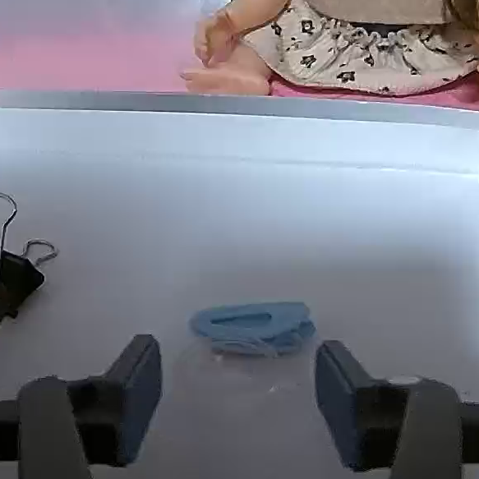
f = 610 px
Which direction, right or left, gets the small blue clip near 272,330 over to the black binder clip near 16,270?
left

Would the gripper, opening to 30mm, be wide enough for the small blue clip near 272,330? Reply YES or NO.
YES

